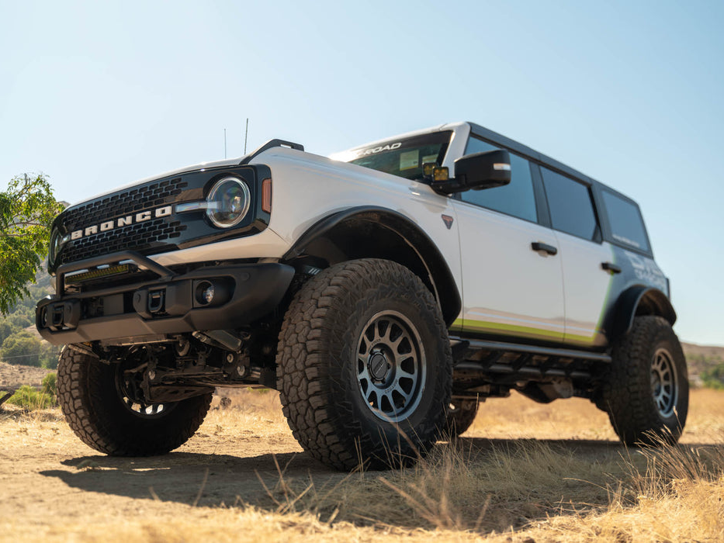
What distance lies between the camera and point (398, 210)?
3.81 metres

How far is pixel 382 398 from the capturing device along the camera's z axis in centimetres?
348

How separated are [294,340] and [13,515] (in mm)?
1356

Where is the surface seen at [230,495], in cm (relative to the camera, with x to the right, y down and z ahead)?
(-51, 87, 259)

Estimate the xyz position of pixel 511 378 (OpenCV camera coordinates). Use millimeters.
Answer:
(1129, 804, 5046)

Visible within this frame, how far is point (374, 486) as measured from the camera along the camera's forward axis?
111 inches

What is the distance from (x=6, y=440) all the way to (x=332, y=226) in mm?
3047

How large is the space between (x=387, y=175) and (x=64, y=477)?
234 centimetres

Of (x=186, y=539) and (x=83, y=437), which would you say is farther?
(x=83, y=437)

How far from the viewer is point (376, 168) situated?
500 centimetres

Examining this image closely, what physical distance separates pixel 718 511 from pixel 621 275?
368 cm

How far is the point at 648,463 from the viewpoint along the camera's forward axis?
11.8 ft

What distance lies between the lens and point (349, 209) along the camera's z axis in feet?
11.3

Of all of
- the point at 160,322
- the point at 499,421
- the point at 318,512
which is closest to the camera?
the point at 318,512

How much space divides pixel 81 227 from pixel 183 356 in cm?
94

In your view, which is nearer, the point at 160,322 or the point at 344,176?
the point at 160,322

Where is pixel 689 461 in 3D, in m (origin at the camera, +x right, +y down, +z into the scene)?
(1.88, 1.09, 3.85)

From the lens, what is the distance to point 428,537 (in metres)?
2.21

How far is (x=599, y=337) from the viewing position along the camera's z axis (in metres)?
5.77

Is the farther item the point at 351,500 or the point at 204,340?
the point at 204,340

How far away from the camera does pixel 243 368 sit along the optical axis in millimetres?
3381

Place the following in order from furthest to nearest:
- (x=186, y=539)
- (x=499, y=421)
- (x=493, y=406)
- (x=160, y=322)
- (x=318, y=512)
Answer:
(x=493, y=406) → (x=499, y=421) → (x=160, y=322) → (x=318, y=512) → (x=186, y=539)

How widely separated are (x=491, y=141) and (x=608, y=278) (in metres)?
1.81
